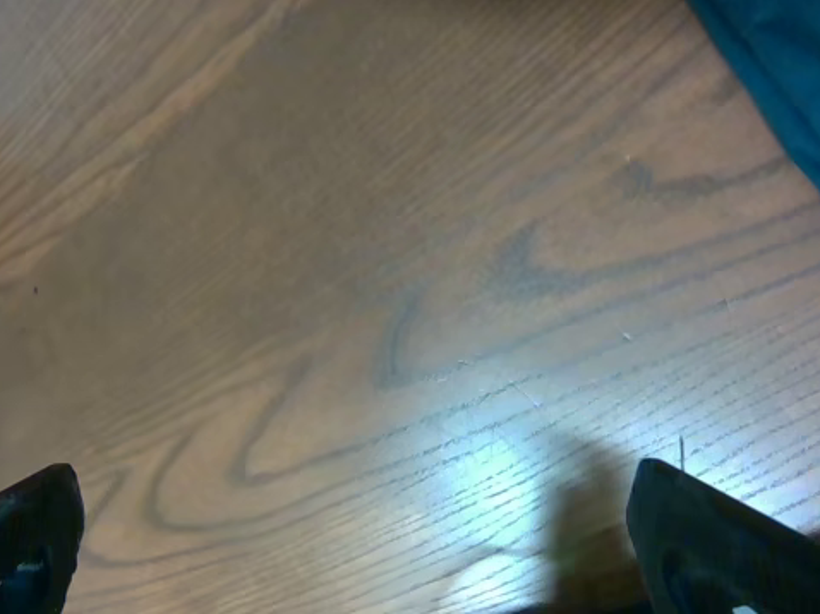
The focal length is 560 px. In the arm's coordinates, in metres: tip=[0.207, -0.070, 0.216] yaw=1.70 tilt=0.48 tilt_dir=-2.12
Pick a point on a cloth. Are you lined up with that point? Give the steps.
Cloth: at (810, 48)
Going straight down, the gripper lands at: (509, 315)
Offset right in the image ≈ 0.120 m
Offset up in the image ≈ 0.124 m
Image right, in the arm's axes = (cos(yaw), sin(yaw)) = (cos(1.70), sin(1.70)) = (-0.129, 0.992)
Image up, in the arm's axes = (-sin(yaw), cos(yaw)) = (-0.992, -0.129)
Move = offset right * image right + offset up * image up = 0.120 * (-0.129, 0.992) + 0.124 * (-0.992, -0.129) = (-0.138, 0.103) m
Target = tip + move = (0.207, -0.070) + (-0.138, 0.103) = (0.069, 0.033) m
Distance to move = sqrt((-0.138)^2 + 0.103^2) = 0.172 m
Lined up (within 0.02 m)? 0.172 >= 0.02, so no
